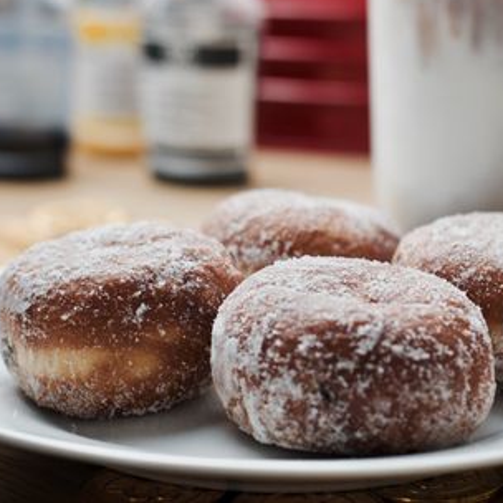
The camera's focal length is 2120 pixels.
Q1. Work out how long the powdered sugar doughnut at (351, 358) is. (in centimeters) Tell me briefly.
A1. Maybe 7.5 cm.

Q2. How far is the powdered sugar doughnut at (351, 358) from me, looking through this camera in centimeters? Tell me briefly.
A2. Looks like 55.9 cm.

